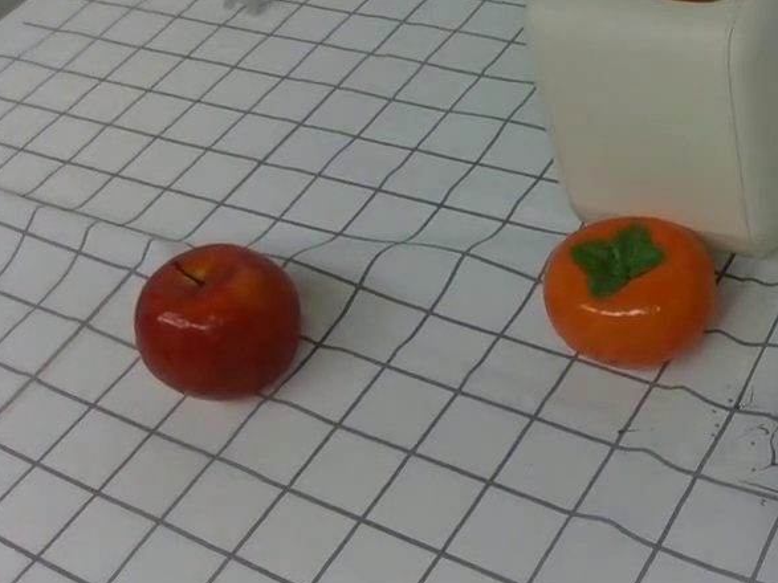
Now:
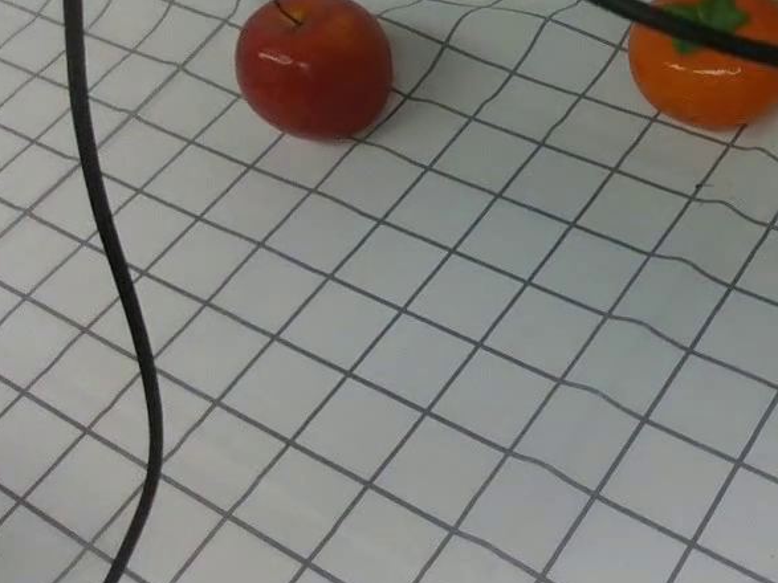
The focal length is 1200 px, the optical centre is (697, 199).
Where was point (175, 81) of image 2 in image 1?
[79, 339]
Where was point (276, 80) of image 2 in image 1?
[175, 345]
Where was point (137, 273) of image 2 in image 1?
[29, 559]
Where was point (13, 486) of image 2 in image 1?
out of view
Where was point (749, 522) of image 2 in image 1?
out of view
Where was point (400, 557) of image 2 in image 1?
out of view
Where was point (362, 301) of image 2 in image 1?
out of view
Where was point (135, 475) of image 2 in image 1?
out of view
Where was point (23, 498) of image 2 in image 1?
out of view
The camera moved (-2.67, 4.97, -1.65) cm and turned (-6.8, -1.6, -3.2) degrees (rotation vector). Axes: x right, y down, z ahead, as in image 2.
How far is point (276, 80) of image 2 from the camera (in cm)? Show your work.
Same point in image 1: (175, 345)
Lens distortion: small
Without the rotation = (175, 345) rotated by (6.8, 1.6, 3.2) degrees = (214, 173)
Shift in y = 173 - 80 = 93 px
Pixels from centre = 173 - 199 = -26 px
Depth = (focal length · move down - pixels from centre · move ahead) / shift = (1200 · 4.97 - (-26) · (-1.65)) / 93 = (5964 - 42.9) / 93 = 5921.1 / 93 = 63.7 cm
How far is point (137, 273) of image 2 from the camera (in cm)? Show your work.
Same point in image 1: (29, 559)
Lens distortion: small
Without the rotation = (29, 559) rotated by (6.8, 1.6, 3.2) degrees = (74, 369)
Shift in y = 369 - 273 = 96 px
Pixels from centre = 369 - 199 = 170 px
Depth = (focal length · move down - pixels from centre · move ahead) / shift = (1200 · 4.97 - 170 · (-1.65)) / 96 = (5964 - (-280.5)) / 96 = 6244.5 / 96 = 65.0 cm
